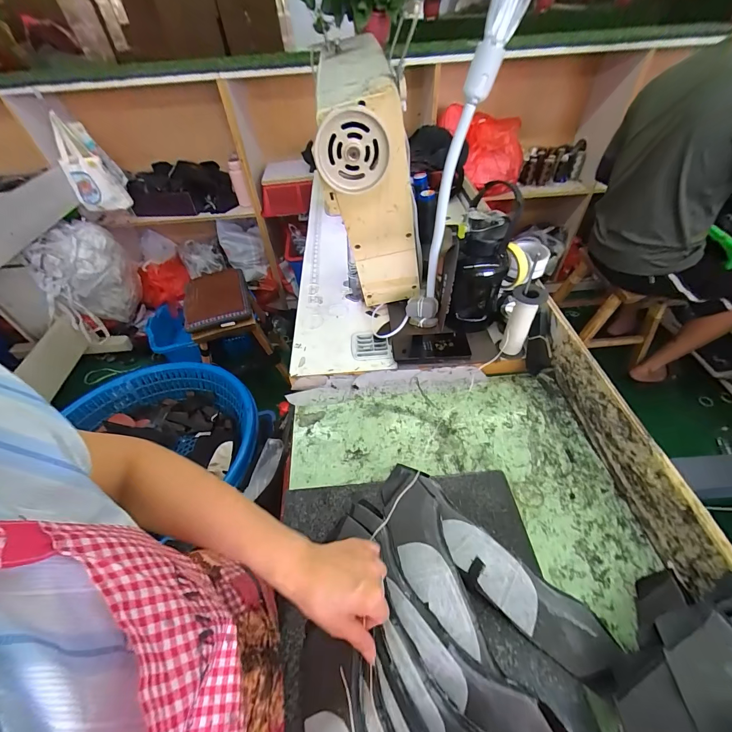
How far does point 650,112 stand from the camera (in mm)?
1093

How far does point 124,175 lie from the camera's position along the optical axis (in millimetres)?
1678

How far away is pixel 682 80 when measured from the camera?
3.327ft

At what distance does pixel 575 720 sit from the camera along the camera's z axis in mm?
340

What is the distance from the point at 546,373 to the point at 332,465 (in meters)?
0.47

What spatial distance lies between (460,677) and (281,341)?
1691 millimetres

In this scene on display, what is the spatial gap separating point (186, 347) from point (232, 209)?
724 mm

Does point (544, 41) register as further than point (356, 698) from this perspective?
Yes

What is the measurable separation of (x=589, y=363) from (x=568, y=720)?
0.47 meters

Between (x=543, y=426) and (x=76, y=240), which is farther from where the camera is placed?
(x=76, y=240)

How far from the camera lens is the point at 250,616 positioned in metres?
0.35

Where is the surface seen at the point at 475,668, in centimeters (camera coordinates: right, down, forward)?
(11.2, 30.9, 34.2)

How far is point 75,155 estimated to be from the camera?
4.805ft

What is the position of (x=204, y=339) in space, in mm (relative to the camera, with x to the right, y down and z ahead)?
(-599, -98, 1245)

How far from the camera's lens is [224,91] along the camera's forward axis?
136.2 centimetres

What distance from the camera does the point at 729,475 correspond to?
103.5cm

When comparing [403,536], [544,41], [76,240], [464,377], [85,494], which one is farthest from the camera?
[76,240]

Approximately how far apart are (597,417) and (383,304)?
0.48 m

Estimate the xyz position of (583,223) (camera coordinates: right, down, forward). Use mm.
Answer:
(1205, -790, 1856)

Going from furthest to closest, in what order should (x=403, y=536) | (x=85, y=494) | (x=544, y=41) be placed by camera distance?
(x=544, y=41), (x=403, y=536), (x=85, y=494)

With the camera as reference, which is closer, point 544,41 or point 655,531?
point 655,531

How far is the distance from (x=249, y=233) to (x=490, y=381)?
164.4 centimetres

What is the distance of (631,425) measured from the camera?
0.50 meters
